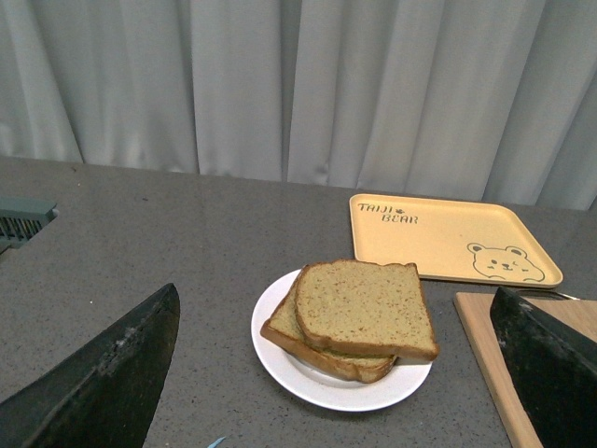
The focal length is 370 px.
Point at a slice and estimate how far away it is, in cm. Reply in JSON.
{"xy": [357, 307], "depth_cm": 38.8}
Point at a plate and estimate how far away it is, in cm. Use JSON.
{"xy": [330, 392], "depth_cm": 35.2}
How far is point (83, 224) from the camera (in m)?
0.607
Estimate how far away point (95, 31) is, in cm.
64.6
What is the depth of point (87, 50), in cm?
66.9
